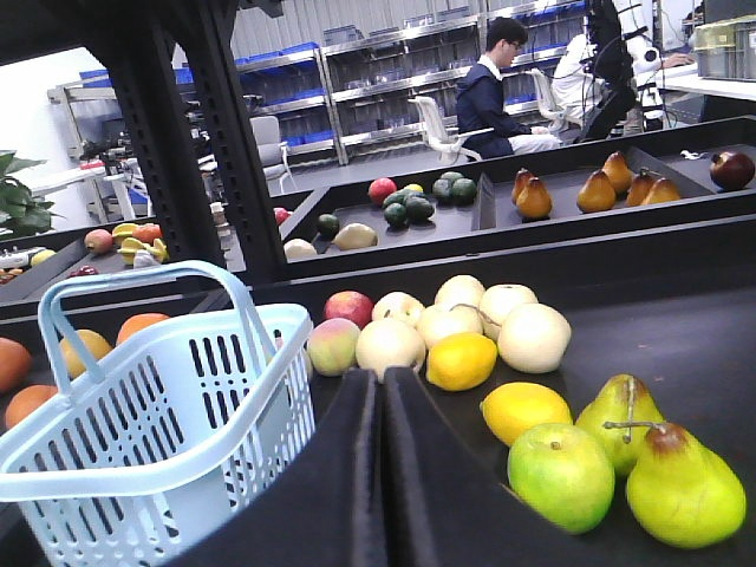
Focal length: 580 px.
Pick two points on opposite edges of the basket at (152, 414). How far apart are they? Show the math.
Real size ≈ 24.5 cm
Edge pixels: (32, 414), (312, 414)
Size in the image = 312 − 32 = 280 px
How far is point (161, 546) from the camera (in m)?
0.416
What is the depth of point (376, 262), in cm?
103.9
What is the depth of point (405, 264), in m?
1.034
